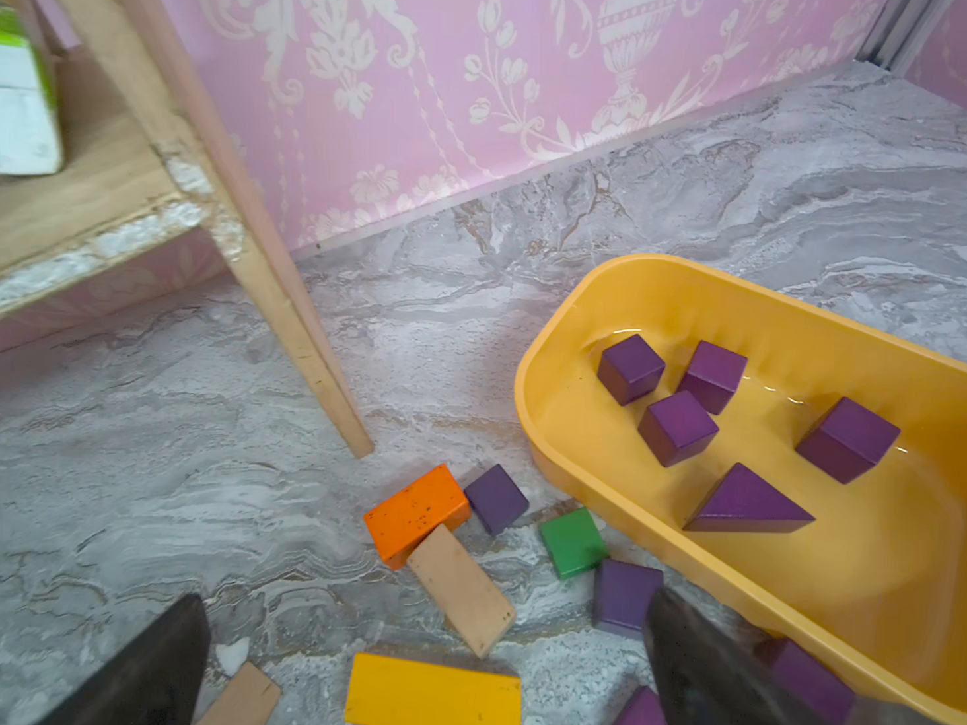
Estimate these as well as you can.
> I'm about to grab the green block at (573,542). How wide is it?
32mm
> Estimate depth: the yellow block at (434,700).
228mm
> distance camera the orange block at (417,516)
266mm
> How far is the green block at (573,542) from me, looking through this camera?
258mm
